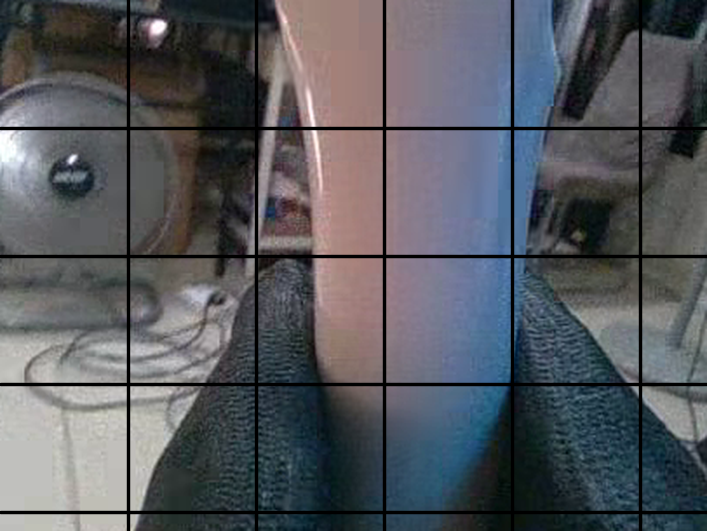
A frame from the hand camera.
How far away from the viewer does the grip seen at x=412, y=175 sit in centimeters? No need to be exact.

The camera is 6 centimeters from the grip seen at x=412, y=175.

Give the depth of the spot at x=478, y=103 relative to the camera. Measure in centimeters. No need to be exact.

I'd say 6 centimeters.

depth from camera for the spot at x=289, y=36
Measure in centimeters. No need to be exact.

The spot at x=289, y=36 sits about 6 centimeters away.

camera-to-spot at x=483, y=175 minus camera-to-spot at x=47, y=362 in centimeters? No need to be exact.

Estimated -122 centimeters.

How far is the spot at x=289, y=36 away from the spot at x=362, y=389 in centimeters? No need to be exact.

3 centimeters

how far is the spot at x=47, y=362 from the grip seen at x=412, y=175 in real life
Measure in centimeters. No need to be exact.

My estimate is 135 centimeters.

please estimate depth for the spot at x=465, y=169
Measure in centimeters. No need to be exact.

6 centimeters from the camera.

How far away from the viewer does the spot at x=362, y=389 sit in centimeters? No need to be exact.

Roughly 7 centimeters from the viewpoint.

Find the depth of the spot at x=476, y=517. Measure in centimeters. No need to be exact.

Somewhere near 8 centimeters.

